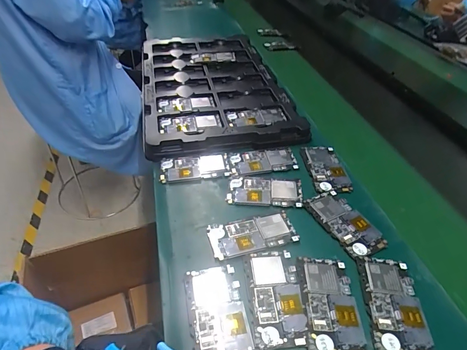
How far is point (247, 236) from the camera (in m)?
0.472
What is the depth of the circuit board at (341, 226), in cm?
49.6
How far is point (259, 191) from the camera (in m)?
0.541
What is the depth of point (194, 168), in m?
0.583
